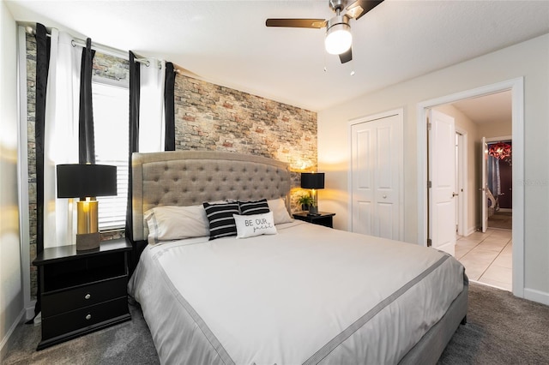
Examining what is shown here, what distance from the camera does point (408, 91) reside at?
3.22 metres

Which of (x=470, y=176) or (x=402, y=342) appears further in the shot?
(x=470, y=176)

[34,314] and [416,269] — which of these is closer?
[416,269]

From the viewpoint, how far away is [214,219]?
2.46m

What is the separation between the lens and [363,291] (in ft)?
3.98

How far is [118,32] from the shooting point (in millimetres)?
2137

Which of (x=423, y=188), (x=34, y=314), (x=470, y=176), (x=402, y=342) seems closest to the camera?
(x=402, y=342)

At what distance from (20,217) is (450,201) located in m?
5.24

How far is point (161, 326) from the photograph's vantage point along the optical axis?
4.39 ft

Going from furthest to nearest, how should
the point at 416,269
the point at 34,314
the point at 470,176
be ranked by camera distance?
the point at 470,176
the point at 34,314
the point at 416,269

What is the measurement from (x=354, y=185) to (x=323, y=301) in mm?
3107

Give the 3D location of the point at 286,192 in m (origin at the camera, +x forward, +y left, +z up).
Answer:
(3.74, -0.19, -0.16)

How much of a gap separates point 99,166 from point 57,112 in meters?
0.75

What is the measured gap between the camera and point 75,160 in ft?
7.23

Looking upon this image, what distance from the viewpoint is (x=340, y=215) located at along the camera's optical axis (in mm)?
4172

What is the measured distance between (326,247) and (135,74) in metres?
2.74

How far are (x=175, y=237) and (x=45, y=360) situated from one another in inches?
45.2

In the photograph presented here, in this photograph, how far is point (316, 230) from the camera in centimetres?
272

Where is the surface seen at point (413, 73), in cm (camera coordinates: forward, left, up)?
(299, -183, 144)

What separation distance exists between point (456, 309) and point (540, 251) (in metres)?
1.46

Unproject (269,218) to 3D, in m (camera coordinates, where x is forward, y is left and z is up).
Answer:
(2.64, 0.05, -0.42)

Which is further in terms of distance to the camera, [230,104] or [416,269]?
[230,104]

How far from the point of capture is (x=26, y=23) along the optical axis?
203 cm
